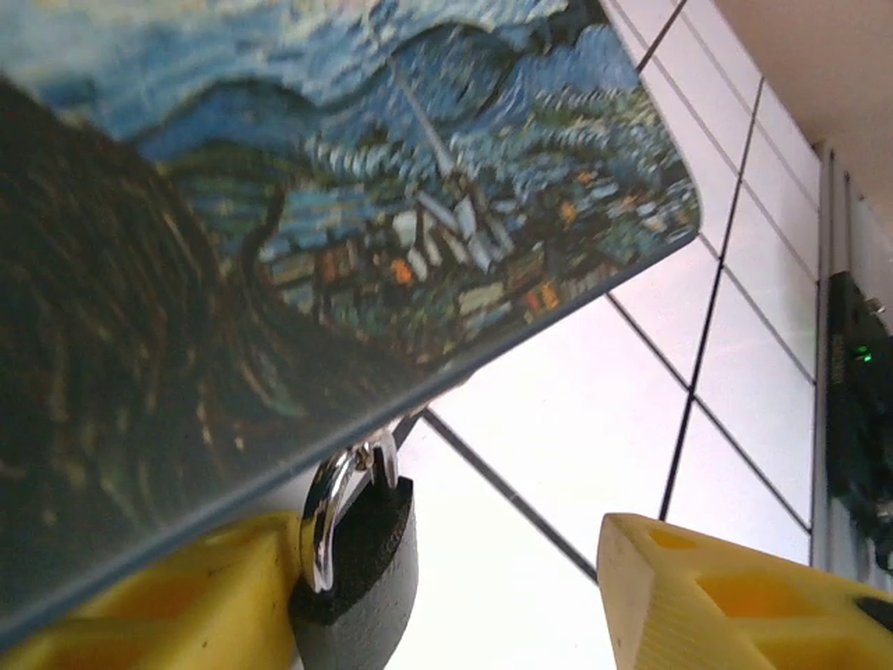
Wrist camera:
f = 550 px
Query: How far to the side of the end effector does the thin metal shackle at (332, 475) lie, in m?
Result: Left by 0.019 meters
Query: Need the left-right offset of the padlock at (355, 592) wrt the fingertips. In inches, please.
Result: Left by 0.6 inches
